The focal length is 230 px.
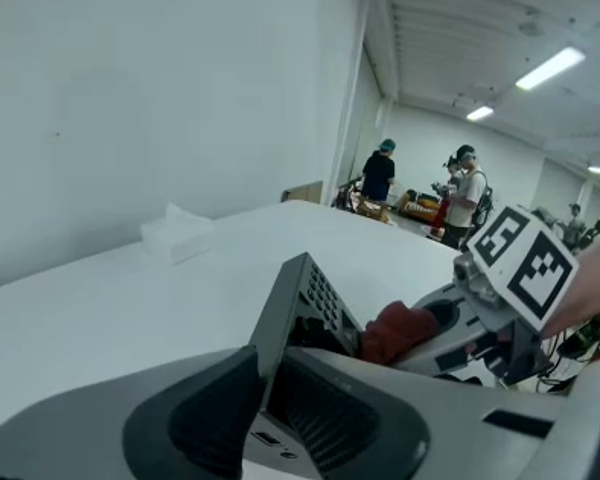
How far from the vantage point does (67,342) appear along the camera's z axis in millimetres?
165

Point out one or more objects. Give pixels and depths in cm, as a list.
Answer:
- cloth [398, 329]: 20.9 cm

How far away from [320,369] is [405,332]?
159 mm

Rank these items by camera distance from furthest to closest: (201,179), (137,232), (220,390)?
(201,179) > (137,232) > (220,390)

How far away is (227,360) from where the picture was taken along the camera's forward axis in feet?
0.284

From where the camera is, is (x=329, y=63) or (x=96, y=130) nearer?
(x=96, y=130)

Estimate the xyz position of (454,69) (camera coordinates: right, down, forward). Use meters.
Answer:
(2.384, -2.496, 2.672)

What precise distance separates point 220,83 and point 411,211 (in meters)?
3.748

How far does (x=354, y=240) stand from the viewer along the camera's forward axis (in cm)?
57.4

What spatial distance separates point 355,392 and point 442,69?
4405mm

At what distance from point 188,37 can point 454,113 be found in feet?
17.394

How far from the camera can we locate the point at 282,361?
107 millimetres

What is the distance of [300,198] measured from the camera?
133.5 centimetres

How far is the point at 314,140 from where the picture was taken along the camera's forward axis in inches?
49.96

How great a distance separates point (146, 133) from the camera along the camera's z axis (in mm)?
388

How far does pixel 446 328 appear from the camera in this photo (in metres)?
0.193

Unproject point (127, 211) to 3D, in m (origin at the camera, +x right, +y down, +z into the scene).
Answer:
(-0.365, -0.063, 0.403)

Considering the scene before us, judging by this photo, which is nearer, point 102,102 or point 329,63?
point 102,102
